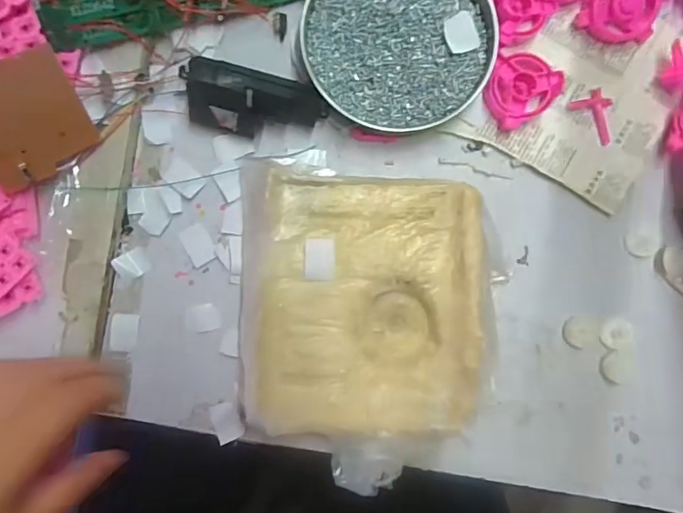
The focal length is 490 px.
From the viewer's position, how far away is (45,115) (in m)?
0.318

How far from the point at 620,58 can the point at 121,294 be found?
16.40 inches

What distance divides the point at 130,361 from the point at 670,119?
43.8 cm

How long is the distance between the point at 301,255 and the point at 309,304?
35 mm

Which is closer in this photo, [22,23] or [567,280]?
[22,23]

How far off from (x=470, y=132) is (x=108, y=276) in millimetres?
291

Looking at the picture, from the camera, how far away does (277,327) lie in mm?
333

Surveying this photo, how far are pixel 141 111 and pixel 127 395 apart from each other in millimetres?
214

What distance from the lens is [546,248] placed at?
0.384 meters

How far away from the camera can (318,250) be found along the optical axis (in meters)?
0.342

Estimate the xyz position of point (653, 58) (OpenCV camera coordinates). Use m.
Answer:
(0.231, -0.147, 0.395)

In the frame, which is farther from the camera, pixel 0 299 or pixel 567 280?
pixel 567 280

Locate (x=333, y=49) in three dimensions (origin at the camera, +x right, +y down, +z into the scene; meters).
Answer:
(-0.008, -0.151, 0.364)

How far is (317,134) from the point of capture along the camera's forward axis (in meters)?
0.374

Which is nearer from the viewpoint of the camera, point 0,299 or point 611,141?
point 0,299

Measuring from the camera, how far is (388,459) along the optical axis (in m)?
0.333

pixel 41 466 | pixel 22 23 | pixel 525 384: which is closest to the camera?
pixel 41 466

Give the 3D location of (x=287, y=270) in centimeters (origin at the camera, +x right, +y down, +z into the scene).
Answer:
(-3.9, 1.0, 33.8)

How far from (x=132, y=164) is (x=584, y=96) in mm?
343

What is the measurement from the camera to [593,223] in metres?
0.383

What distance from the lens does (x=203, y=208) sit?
0.362 meters

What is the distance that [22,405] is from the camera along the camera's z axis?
0.223m

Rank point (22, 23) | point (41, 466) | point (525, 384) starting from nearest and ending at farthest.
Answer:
point (41, 466) < point (22, 23) < point (525, 384)
